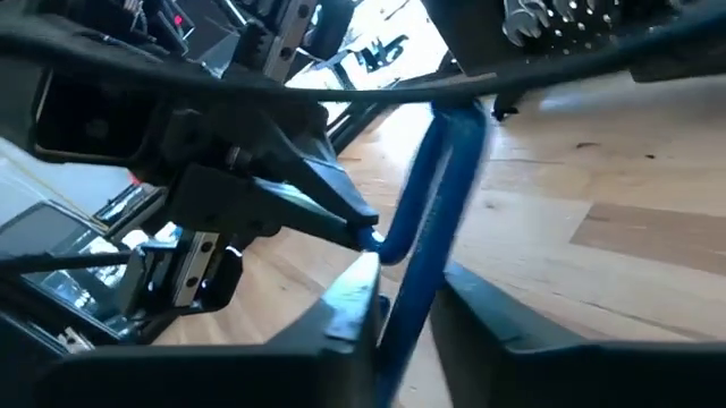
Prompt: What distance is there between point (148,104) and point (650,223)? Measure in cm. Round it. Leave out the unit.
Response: 31

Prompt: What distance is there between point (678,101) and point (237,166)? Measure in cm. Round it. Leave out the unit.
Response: 36

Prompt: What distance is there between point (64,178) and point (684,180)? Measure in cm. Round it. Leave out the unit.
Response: 294

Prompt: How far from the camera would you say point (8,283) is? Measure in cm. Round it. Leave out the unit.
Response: 50

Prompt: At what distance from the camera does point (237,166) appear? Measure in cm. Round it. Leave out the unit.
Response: 17

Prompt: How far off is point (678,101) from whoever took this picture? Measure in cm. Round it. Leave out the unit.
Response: 31

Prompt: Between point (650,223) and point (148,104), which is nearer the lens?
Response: point (148,104)

